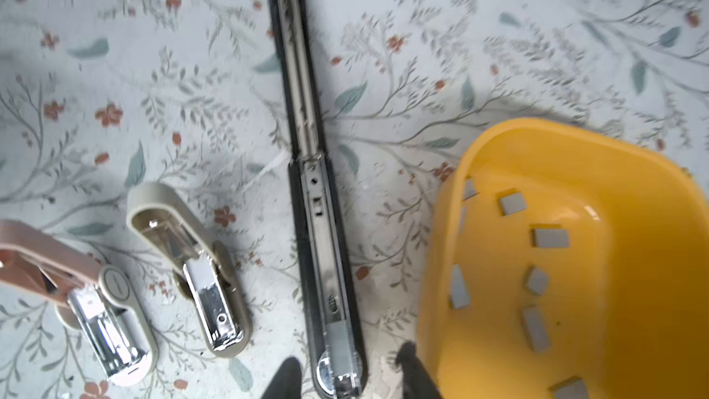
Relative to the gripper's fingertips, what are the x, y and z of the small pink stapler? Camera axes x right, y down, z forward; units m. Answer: (-0.159, -0.024, 0.053)
